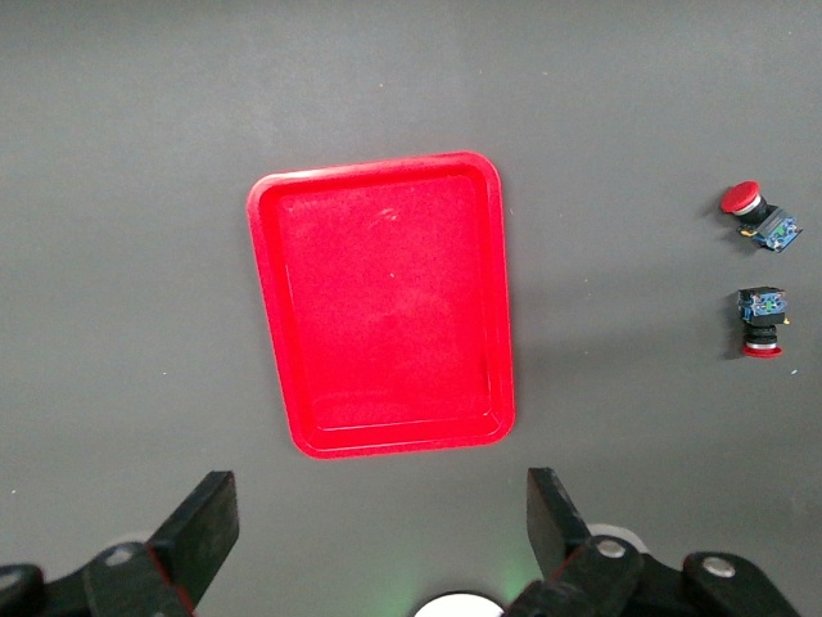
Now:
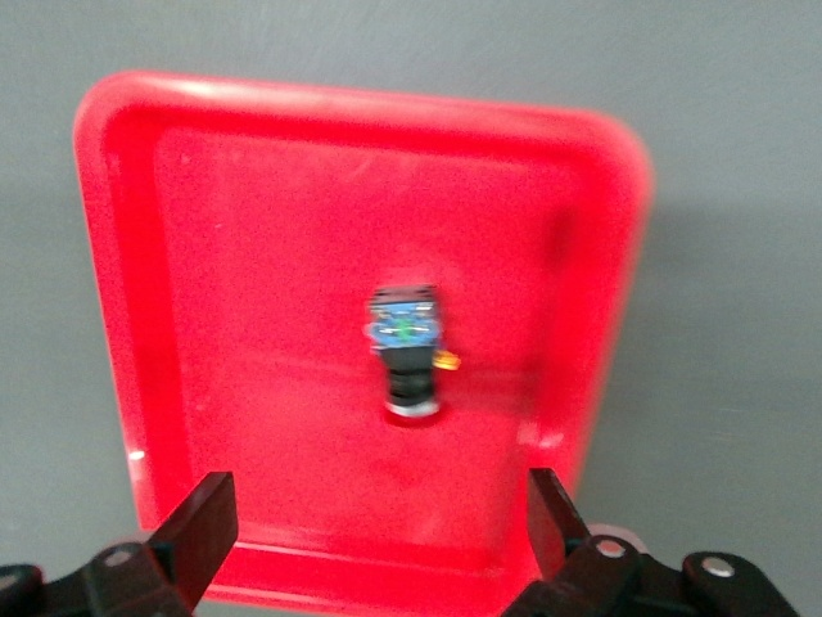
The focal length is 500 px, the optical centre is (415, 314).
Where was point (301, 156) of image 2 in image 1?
[345, 196]
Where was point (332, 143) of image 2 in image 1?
[359, 187]
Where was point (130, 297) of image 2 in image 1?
[274, 280]
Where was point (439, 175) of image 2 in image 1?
[411, 192]
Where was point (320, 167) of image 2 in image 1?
[355, 200]
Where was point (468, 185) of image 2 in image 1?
[425, 193]
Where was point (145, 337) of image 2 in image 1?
[281, 302]
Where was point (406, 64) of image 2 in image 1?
[386, 146]
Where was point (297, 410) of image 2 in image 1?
[362, 331]
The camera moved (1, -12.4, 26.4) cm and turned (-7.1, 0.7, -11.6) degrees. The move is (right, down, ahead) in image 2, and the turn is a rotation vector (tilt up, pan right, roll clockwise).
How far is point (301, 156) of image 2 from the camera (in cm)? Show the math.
Same point in image 1: (345, 196)
Lens distortion: small
Corrected for the turn = (345, 196) rotated by (7.1, -0.7, 11.6) degrees = (369, 115)
Disparity in x = 369 − 301 = 68 px
Pixels from centre = 369 − 415 = -46 px
Depth = (focal length × move right − pixels from centre × move ahead) / disparity = (500 × 1 − (-46) × 26.4) / 68 = (500 − (-1214.4)) / 68 = 1714.4 / 68 = 25.2 cm
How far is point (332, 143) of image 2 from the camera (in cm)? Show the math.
Same point in image 1: (359, 187)
Lens distortion: small
Corrected for the turn = (359, 187) rotated by (7.1, -0.7, 11.6) degrees = (385, 109)
Disparity in x = 385 − 332 = 53 px
Pixels from centre = 385 − 415 = -30 px
Depth = (focal length × move right − pixels from centre × move ahead) / disparity = (500 × 1 − (-30) × 26.4) / 53 = (500 − (-792)) / 53 = 1292 / 53 = 24.4 cm
